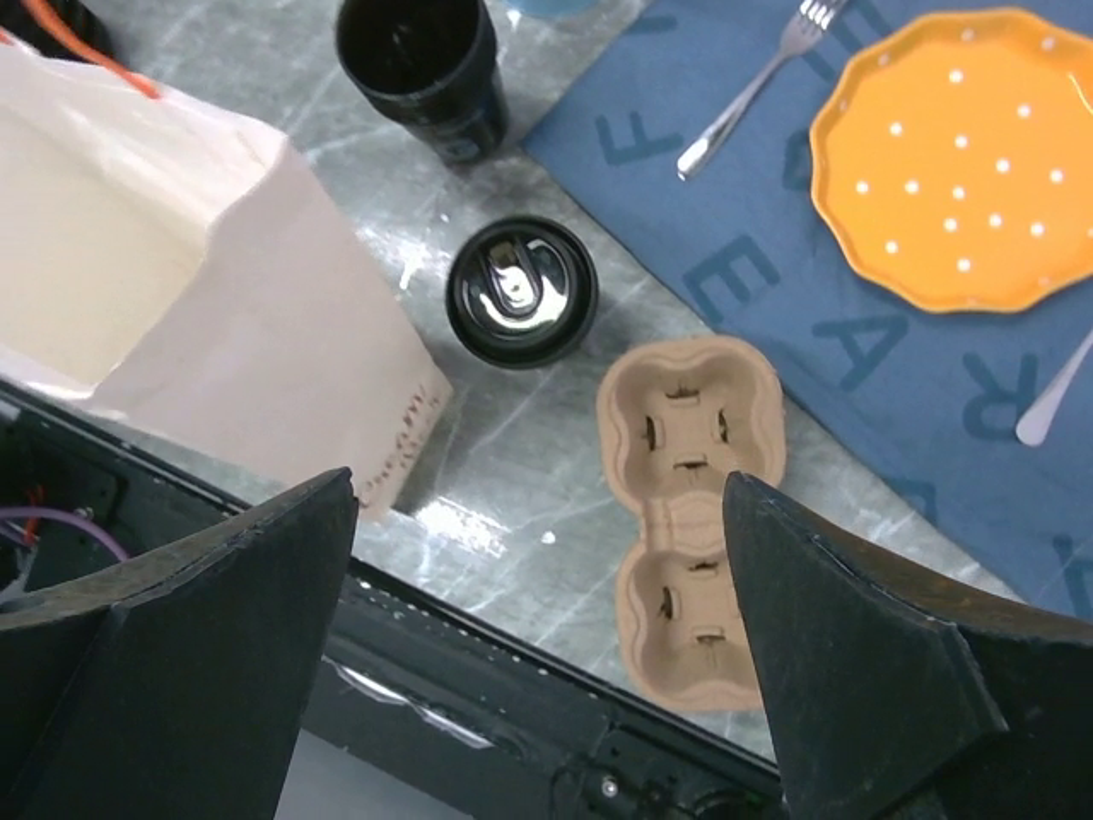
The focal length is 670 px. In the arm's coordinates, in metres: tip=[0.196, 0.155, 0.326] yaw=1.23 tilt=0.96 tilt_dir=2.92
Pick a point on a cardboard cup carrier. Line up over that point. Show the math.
Cardboard cup carrier: at (692, 515)
Where the gripper would land: (630, 471)
Offset right in the image ≈ 0.035 m
Offset up in the image ≈ -0.025 m
Image right, in the arm's axes = (cos(yaw), sin(yaw)) = (cos(1.23), sin(1.23)) = (0.334, 0.942)
Image up, in the arm's axes = (-sin(yaw), cos(yaw)) = (-0.942, 0.334)
Move = offset right × image right + offset up × image up = 0.035 × (0.334, 0.942) + (-0.025) × (-0.942, 0.334) = (0.035, 0.025) m
Target = tip + move = (0.196, 0.155) + (0.035, 0.025) = (0.231, 0.180) m
Length of the move = √(0.035² + 0.025²) = 0.043 m
Lined up to begin with (within 0.02 m)? 0.043 ≥ 0.02, so no
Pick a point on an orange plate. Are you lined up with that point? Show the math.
Orange plate: at (957, 154)
Where the gripper would land: (630, 471)
Offset right in the image ≈ 0.210 m
Offset up in the image ≈ 0.204 m
Image right, in the arm's axes = (cos(yaw), sin(yaw)) = (cos(1.23), sin(1.23)) = (0.334, 0.942)
Image up, in the arm's axes = (-sin(yaw), cos(yaw)) = (-0.942, 0.334)
Move = offset right × image right + offset up × image up = 0.210 × (0.334, 0.942) + 0.204 × (-0.942, 0.334) = (-0.122, 0.266) m
Target = tip + move = (0.196, 0.155) + (-0.122, 0.266) = (0.074, 0.421) m
Length of the move = √((-0.122)² + 0.266²) = 0.293 m
Lined up (within 0.02 m)? 0.293 ≥ 0.02, so no
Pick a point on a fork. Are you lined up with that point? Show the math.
Fork: at (752, 94)
Where the gripper would land: (630, 471)
Offset right in the image ≈ 0.082 m
Offset up in the image ≈ 0.256 m
Image right, in the arm's axes = (cos(yaw), sin(yaw)) = (cos(1.23), sin(1.23)) = (0.334, 0.942)
Image up, in the arm's axes = (-sin(yaw), cos(yaw)) = (-0.942, 0.334)
Move = offset right × image right + offset up × image up = 0.082 × (0.334, 0.942) + 0.256 × (-0.942, 0.334) = (-0.214, 0.163) m
Target = tip + move = (0.196, 0.155) + (-0.214, 0.163) = (-0.018, 0.318) m
Length of the move = √((-0.214)² + 0.163²) = 0.269 m
Lined up (within 0.02 m)? 0.269 ≥ 0.02, so no
